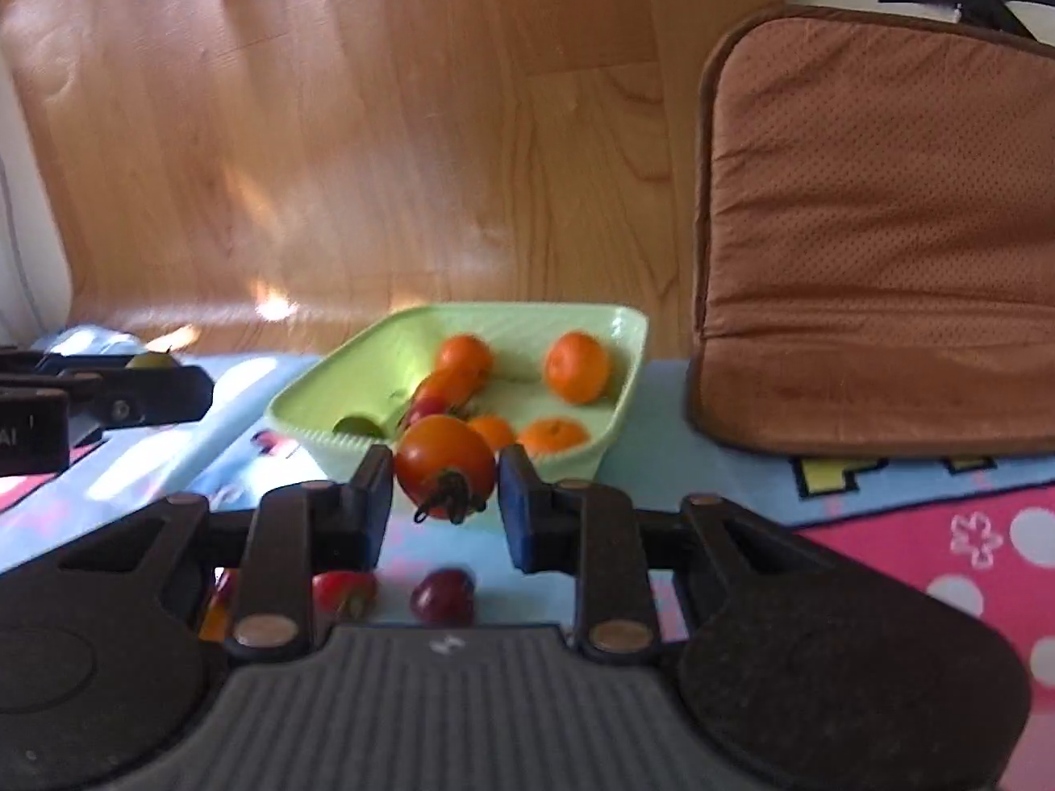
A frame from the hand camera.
range to the orange tomato at (x=575, y=368) (cm): 33.7
the orange tomato at (x=575, y=368) breadth (cm): 3.9
